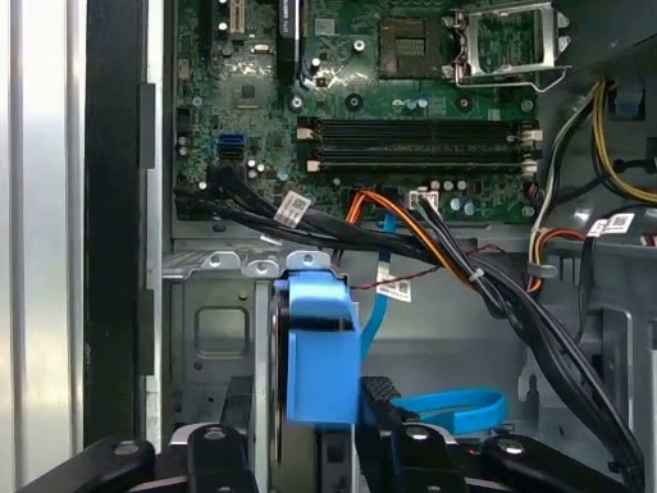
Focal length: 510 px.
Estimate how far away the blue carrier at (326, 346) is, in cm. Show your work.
True size ≈ 2.1 cm
Opposite edges: (287, 346), (360, 346)
Size in the image = 360 - 287 = 73 px
Distance = focal length × true size / size in the image = 510 × 2.1 / 73 = 14.7 cm
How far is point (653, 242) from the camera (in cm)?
28.8
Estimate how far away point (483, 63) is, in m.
0.35
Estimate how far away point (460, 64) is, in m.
0.34
